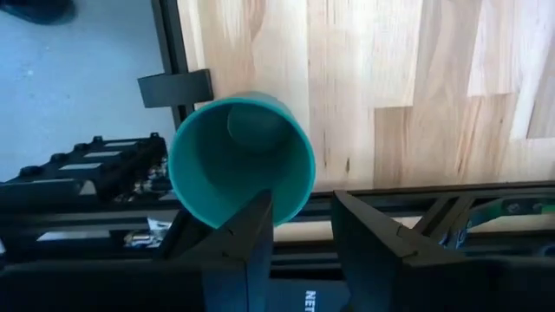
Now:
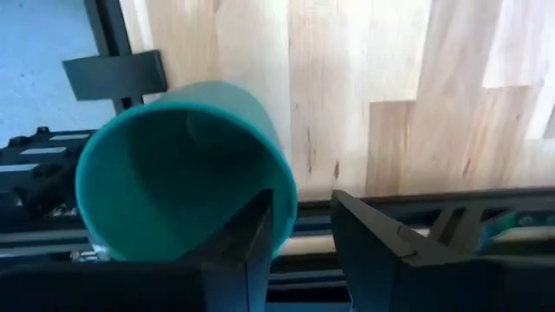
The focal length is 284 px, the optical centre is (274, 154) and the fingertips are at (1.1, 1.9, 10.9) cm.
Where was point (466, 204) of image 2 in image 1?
[459, 195]
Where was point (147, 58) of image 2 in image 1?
[200, 74]
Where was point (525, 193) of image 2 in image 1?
[514, 186]
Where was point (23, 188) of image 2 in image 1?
[94, 180]
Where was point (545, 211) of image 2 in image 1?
[531, 199]
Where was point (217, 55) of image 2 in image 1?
[253, 73]
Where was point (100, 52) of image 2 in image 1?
[165, 71]
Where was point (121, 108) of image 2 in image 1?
[178, 115]
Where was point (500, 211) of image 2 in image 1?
[490, 199]
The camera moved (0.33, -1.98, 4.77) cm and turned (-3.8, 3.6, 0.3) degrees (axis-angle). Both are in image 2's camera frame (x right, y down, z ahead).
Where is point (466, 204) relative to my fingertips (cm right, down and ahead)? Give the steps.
Same point in image 1: (459, 195)
Lens distortion: small
Without the rotation = (459, 195) rotated by (3.8, -3.6, -0.3) degrees = (434, 174)
Disparity in x = 434 - 466 = -32 px
Pixels from centre = 434 - 274 = 160 px
Depth = (focal length × move right - pixels from centre × move ahead) / disparity = (284 × 0.33 - 160 × 4.77) / (-32) = (93.72 - 763.2) / (-32) = -669.48 / (-32) = 20.9 cm
Right of the camera = (x - centre x) × depth / focal length = (466 - 274) × 20.9 / 284 = 14.1 cm
Down from the camera = (y - centre y) × depth / focal length = (204 - 154) × 20.9 / 284 = 3.7 cm
Offset = (right, down, depth) - fingertips = (14.1, 3.7, 20.9) - (1.1, 1.9, 10.9) = (13.0, 1.8, 10.0) cm
Is that point where the fingertips would close? no
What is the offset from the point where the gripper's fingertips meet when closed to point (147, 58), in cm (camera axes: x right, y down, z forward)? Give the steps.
Same point in image 1: (200, 74)
Lens distortion: small
Without the rotation = (200, 74) rotated by (3.8, -3.6, -0.3) degrees = (178, 52)
Disparity in x = 178 - 147 = 31 px
Pixels from centre = 178 - 274 = -96 px
Depth = (focal length × move right - pixels from centre × move ahead) / disparity = (284 × 0.33 - (-96) × 4.77) / 31 = (93.72 - (-457.92)) / 31 = 551.64 / 31 = 17.8 cm
Right of the camera = (x - centre x) × depth / focal length = (147 - 274) × 17.8 / 284 = -8.0 cm
Down from the camera = (y - centre y) × depth / focal length = (58 - 154) × 17.8 / 284 = -6.0 cm
Offset = (right, down, depth) - fingertips = (-8.0, -6.0, 17.8) - (1.1, 1.9, 10.9) = (-9.1, -7.9, 6.9) cm
Is that point where the fingertips would close? no
